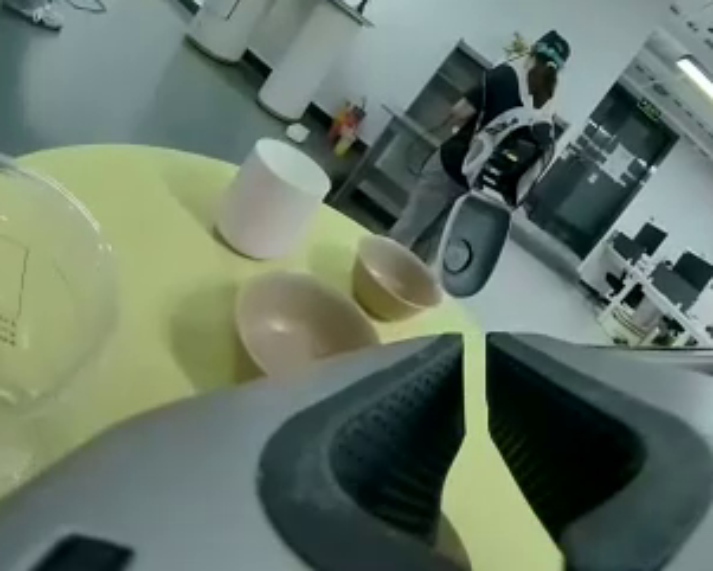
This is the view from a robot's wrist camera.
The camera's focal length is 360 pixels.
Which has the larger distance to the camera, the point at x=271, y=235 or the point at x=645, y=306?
The point at x=645, y=306.
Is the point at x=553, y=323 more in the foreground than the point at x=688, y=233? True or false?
True.
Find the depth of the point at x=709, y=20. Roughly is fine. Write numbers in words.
One hundred thirty-one centimetres.
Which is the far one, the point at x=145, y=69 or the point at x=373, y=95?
The point at x=373, y=95.
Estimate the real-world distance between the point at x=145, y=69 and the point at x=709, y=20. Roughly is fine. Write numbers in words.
Three hundred seventy-four centimetres.
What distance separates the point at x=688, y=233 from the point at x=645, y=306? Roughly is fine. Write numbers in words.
One hundred twenty-seven centimetres.
